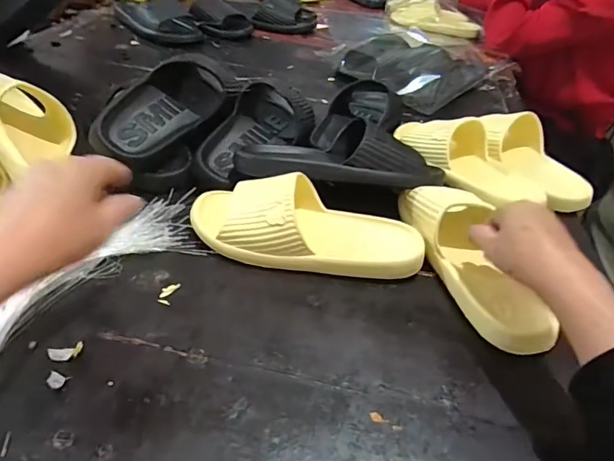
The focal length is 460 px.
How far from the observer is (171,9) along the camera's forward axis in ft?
3.370

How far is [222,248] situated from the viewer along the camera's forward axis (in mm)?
473

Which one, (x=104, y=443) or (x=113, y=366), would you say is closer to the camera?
(x=104, y=443)

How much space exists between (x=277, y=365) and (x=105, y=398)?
0.134 metres

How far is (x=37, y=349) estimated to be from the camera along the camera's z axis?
14.79 inches

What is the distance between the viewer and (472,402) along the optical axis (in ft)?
1.224

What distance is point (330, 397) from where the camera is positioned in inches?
14.50

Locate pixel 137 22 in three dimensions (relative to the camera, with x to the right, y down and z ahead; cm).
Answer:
(-38.3, -47.1, 103.4)

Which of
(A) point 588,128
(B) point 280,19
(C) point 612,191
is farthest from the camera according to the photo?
(C) point 612,191

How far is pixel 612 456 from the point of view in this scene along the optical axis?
297mm

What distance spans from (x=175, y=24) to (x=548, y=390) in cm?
96.2

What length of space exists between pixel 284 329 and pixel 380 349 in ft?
0.284

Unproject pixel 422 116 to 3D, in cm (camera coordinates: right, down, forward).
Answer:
(21.3, -21.0, 84.2)

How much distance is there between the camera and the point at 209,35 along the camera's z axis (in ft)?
3.312

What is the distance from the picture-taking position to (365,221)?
0.502m

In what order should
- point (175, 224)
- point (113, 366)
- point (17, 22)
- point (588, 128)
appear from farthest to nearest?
point (588, 128), point (17, 22), point (175, 224), point (113, 366)

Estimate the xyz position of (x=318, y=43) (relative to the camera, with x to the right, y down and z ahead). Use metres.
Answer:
(0.030, -0.477, 1.164)

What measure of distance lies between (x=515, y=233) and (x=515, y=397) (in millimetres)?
136

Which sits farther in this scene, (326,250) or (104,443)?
(326,250)

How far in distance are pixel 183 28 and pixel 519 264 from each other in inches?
34.89

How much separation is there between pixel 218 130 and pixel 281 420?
1.261ft

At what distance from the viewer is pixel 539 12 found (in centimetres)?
112.9

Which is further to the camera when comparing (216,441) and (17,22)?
(17,22)
